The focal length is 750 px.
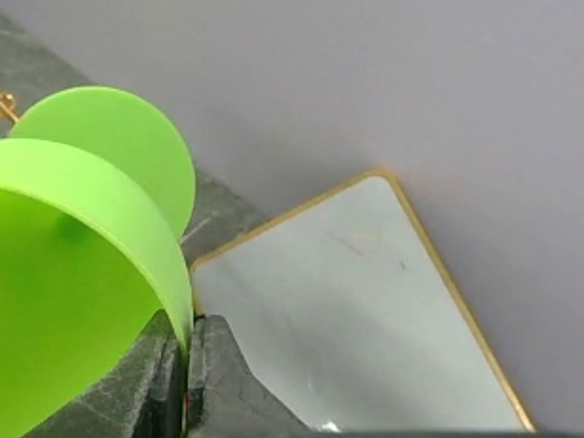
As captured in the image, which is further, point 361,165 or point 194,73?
point 194,73

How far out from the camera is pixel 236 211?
789 millimetres

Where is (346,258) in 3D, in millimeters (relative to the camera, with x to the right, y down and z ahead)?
(45, 35, 655)

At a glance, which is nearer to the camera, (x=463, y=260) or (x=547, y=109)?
(x=547, y=109)

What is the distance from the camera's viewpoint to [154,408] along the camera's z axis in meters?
0.09

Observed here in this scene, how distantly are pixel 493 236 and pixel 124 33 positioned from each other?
421 millimetres

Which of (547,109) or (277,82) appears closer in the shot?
(547,109)

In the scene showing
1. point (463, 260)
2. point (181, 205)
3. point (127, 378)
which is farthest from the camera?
point (463, 260)

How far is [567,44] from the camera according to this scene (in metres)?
0.52

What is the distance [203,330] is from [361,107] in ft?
1.76

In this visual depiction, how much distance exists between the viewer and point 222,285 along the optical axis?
67.9cm

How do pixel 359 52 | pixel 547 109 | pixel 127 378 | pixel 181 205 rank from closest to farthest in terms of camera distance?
pixel 127 378 < pixel 181 205 < pixel 547 109 < pixel 359 52

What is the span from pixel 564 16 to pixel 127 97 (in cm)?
34.6

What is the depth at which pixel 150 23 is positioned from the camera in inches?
29.12

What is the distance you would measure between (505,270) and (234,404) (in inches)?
23.51

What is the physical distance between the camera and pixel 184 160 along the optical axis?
0.926 feet

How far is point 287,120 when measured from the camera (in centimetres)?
70.9

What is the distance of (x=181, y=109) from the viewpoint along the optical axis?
78.6cm

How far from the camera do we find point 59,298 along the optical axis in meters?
0.19

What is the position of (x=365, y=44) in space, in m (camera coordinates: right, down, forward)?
(0.057, -0.140, 0.611)

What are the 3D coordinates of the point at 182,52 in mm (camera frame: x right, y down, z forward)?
(-109, -165, 736)

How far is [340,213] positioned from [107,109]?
16.41 inches

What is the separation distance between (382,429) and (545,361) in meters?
0.19
